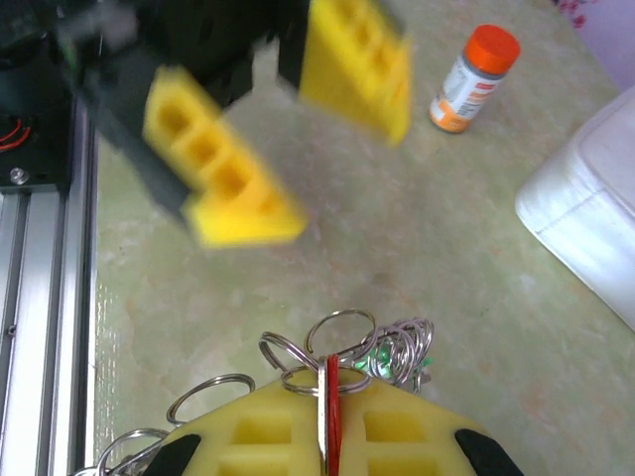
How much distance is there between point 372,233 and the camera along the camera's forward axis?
0.380 metres

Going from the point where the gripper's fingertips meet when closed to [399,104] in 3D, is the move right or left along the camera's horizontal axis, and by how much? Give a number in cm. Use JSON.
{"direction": "right", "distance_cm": 2.9}

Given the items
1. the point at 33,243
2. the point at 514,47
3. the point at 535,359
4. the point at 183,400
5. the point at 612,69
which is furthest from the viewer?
the point at 612,69

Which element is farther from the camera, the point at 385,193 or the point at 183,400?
the point at 385,193

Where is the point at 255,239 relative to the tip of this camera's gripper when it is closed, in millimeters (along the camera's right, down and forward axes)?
(-24, -36, 40)

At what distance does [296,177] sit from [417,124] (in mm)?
172

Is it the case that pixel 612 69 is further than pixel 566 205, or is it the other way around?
pixel 612 69

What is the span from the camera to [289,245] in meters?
0.358

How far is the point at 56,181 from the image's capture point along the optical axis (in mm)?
332

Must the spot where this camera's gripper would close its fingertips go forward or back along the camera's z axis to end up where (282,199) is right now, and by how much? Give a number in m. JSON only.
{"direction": "forward", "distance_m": 0.036}

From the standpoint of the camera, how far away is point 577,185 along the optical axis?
0.354m

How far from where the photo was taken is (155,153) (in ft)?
0.378

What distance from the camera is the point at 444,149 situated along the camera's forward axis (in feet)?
1.477

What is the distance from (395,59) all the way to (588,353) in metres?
0.362

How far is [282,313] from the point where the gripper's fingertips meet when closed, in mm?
239

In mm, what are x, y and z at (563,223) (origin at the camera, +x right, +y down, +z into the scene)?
(242, -15, 382)

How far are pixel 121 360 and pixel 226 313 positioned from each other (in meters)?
0.084

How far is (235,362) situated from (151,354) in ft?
0.210

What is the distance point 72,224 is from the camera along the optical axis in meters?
0.330

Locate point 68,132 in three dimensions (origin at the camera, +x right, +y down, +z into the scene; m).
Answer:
(-0.235, -0.099, 0.357)

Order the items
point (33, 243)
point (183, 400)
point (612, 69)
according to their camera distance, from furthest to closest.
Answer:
point (612, 69) → point (33, 243) → point (183, 400)

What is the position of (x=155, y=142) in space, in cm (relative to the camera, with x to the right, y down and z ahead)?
(-4.9, -2.9, 11.5)

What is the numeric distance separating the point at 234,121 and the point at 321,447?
39.4 centimetres

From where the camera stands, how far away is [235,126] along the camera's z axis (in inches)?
16.06

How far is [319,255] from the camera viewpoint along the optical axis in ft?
1.177

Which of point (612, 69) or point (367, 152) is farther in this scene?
point (612, 69)

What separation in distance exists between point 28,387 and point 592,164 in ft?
1.621
